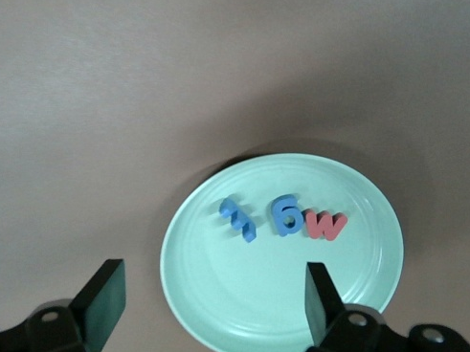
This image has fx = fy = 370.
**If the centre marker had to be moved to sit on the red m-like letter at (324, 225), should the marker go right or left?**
right

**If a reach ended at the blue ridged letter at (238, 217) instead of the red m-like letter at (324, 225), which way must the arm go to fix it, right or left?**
right

